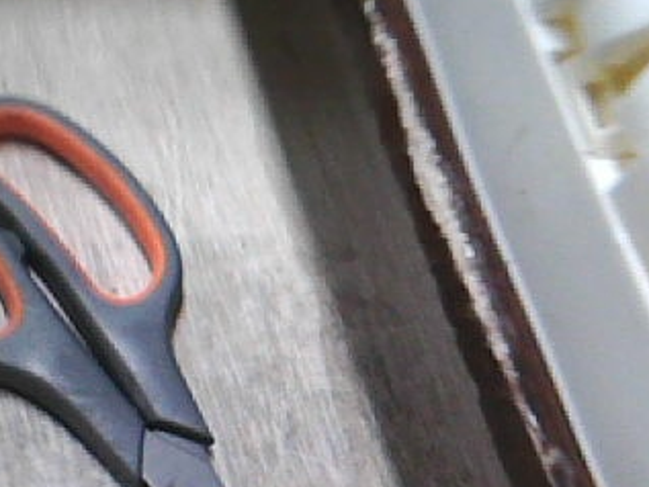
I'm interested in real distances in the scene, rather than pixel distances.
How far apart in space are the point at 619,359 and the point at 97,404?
122 mm

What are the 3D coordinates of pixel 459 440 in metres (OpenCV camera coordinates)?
(0.036, 0.052, 0.262)

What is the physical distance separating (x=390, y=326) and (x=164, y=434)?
2.82 inches

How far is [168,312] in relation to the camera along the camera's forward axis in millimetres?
248

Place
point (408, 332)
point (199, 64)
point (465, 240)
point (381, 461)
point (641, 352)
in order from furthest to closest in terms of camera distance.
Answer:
point (199, 64)
point (408, 332)
point (381, 461)
point (465, 240)
point (641, 352)

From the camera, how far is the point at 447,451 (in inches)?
10.21

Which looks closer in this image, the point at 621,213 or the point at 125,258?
the point at 621,213

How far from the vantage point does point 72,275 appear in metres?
0.243

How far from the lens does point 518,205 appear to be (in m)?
0.183

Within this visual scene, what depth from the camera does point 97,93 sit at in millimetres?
281

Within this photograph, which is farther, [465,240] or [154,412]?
[154,412]

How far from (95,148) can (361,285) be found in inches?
3.16

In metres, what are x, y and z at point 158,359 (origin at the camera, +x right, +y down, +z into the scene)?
(-0.040, 0.028, 0.239)

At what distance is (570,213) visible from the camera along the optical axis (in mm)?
172

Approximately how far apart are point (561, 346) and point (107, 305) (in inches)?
4.53

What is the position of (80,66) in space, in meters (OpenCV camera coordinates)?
(-0.068, -0.049, 0.283)

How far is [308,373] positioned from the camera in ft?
0.850

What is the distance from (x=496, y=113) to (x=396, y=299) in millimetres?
100

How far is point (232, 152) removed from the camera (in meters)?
0.285

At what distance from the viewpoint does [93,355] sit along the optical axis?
24.0 centimetres

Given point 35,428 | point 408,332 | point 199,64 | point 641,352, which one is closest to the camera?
point 641,352

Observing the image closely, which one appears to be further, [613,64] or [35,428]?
[35,428]

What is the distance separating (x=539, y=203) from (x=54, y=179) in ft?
0.457
